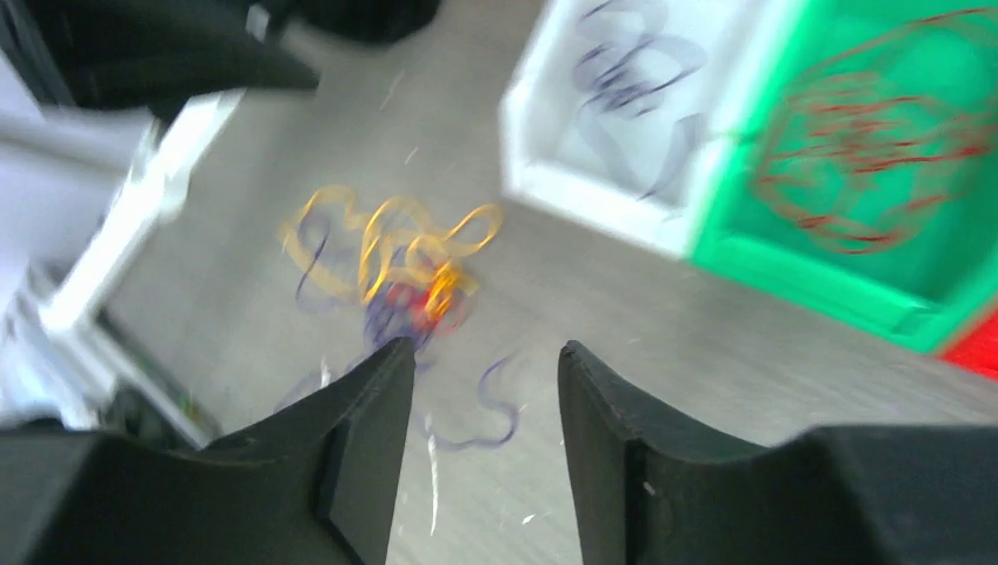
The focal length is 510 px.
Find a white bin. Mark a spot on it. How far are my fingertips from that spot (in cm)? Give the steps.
Where the fingertips would meet: pixel (482, 350), depth: about 14.9 cm
White bin: pixel (607, 126), depth: about 33.9 cm
Ahead = object depth - fingertip depth = 33.9 - 14.9 = 19.0 cm
Right of the fingertips: about 8.0 cm
Down from the fingertips: about -12.6 cm
Distance = sqrt(ahead^2 + right^2 + down^2) = sqrt(19.0^2 + 8.0^2 + (-12.6)^2) = 24.2 cm
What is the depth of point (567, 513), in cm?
32.4
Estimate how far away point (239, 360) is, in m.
0.443
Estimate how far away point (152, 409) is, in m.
0.469
